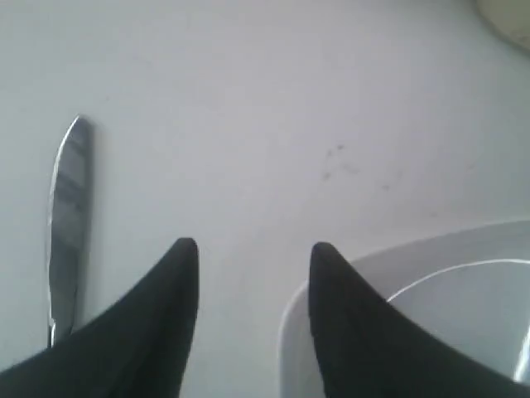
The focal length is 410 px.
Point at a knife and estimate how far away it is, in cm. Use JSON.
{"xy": [70, 191], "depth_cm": 21.5}
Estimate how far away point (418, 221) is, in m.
0.235
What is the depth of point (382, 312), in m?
0.083
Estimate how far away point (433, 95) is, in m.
0.253
